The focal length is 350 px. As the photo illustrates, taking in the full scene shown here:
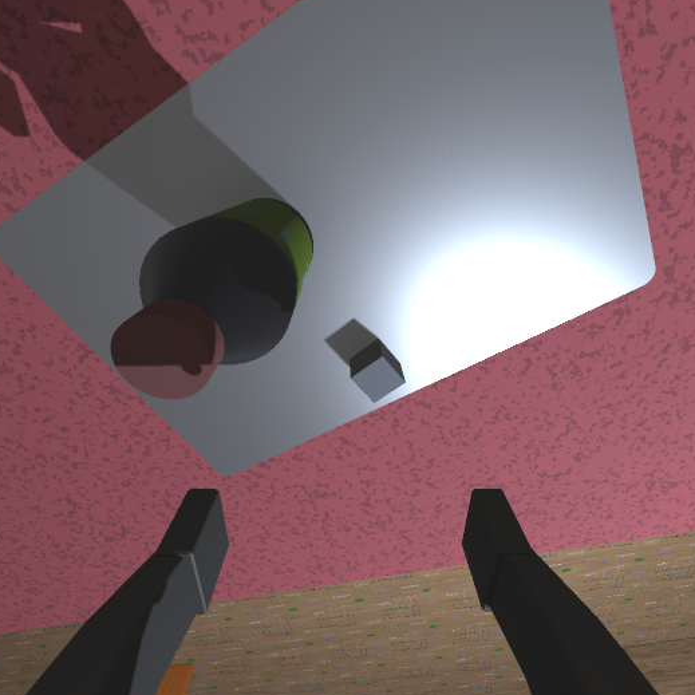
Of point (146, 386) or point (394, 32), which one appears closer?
point (146, 386)

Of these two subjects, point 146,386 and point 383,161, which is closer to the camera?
point 146,386

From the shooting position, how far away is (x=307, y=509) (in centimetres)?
40.0

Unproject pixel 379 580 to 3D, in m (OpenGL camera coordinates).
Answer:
(0.152, -1.096, -1.702)

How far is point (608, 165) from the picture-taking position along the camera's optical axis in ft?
0.790

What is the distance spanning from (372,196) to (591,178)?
0.510 ft

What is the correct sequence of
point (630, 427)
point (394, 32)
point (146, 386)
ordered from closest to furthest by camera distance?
point (146, 386), point (394, 32), point (630, 427)

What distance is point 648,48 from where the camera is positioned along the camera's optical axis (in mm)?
211

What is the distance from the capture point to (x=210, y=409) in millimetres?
335

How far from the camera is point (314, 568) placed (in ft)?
1.475

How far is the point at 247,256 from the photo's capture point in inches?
5.53

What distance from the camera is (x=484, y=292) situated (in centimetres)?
28.4

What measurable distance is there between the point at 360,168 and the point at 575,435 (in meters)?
0.326

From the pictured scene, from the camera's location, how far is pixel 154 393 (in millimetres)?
117

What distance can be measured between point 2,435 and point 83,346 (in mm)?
143

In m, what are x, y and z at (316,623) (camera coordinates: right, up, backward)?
(-0.157, -1.411, -1.865)

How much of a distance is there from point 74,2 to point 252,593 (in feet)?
1.917
